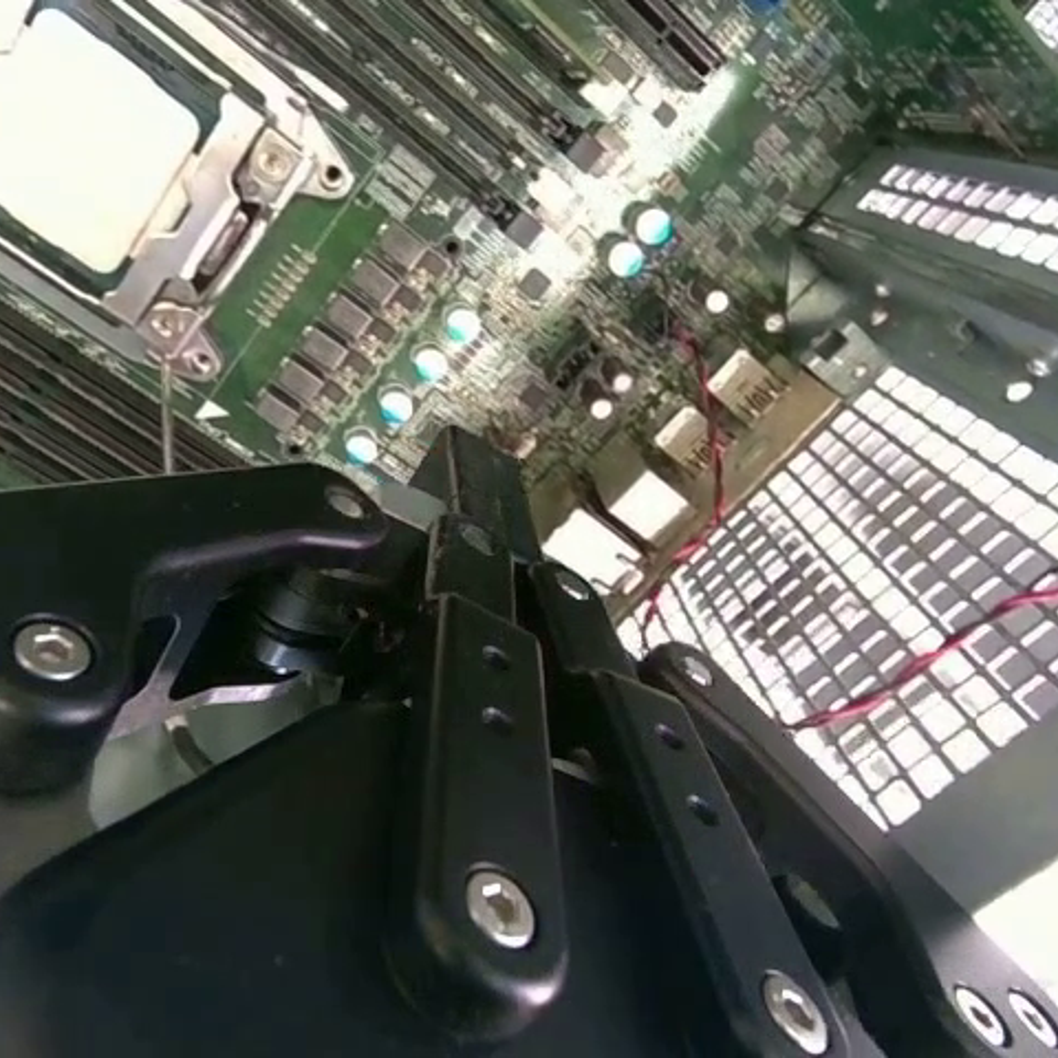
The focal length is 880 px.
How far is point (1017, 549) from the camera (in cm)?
13.8
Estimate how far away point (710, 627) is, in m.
0.19
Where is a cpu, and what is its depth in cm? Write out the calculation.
Pixel: (82, 133)
Edge pixels: (16, 219), (129, 61)
Apparent size = sqrt((129 - 16)**2 + (219 - 61)**2) = 194 px
Physical size ~ 4.3 cm
Distance from the camera = focal length * physical size / apparent size = 880 * 4.3 / 194 = 19.5 cm
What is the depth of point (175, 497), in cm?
9.6
